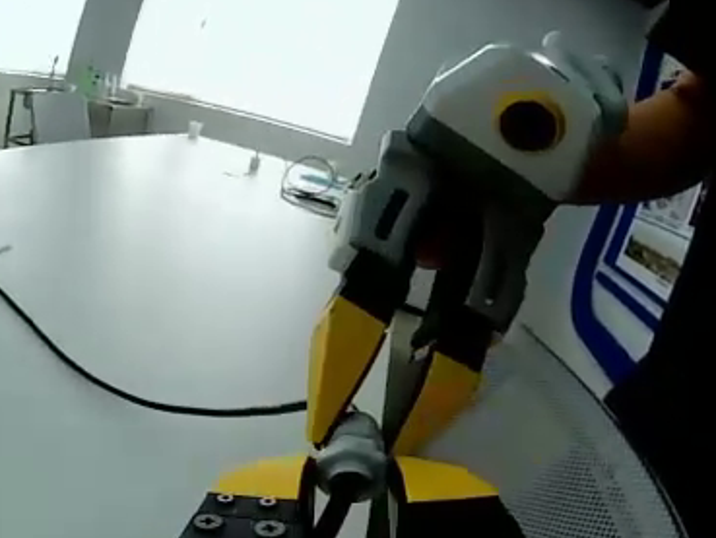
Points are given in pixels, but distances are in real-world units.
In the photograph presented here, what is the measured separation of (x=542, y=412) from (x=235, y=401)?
27.9 centimetres

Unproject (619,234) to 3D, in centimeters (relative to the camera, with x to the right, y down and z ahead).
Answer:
(137.8, -18.8, 183.8)

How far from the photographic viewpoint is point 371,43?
2.147m

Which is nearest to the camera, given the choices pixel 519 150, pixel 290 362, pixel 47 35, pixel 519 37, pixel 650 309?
pixel 519 150

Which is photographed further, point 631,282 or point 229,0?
point 229,0

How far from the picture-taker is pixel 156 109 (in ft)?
7.791

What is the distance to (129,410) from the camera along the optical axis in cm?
30.6

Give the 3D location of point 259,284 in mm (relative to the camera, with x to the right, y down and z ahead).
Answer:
(-154, 24, 626)

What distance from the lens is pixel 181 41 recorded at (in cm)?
225.6

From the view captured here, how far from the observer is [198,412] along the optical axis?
0.338 metres

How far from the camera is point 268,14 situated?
2.152m

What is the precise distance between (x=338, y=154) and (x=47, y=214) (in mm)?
1897

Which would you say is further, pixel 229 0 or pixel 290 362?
pixel 229 0

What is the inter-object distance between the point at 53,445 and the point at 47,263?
333 mm

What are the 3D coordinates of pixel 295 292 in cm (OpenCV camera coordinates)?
(-9.8, 3.6, 64.0)

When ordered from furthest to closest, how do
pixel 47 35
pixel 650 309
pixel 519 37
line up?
pixel 47 35 > pixel 519 37 > pixel 650 309

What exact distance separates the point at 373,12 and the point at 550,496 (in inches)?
98.03

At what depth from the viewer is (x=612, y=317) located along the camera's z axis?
5.722ft

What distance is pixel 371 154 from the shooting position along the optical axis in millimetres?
2276

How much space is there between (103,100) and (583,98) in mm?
2853

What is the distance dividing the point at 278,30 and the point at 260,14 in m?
0.170

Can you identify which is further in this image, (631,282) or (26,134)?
(26,134)

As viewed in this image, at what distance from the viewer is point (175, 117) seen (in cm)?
238.2
